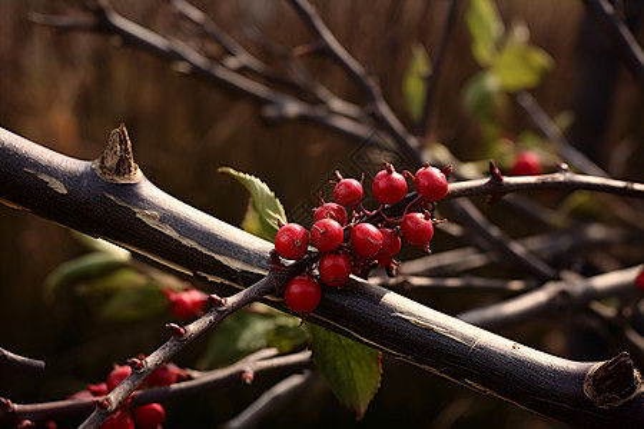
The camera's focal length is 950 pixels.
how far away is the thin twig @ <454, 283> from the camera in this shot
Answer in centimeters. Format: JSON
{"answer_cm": 32.5}
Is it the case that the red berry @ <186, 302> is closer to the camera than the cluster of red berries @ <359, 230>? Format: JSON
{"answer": false}
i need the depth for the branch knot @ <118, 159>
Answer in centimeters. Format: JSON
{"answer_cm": 21.5}
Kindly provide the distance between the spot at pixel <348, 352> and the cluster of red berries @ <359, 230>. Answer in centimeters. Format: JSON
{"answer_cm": 4.2}
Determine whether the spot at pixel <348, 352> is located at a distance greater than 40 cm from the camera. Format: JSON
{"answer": false}
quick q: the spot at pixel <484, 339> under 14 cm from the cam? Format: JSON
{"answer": false}
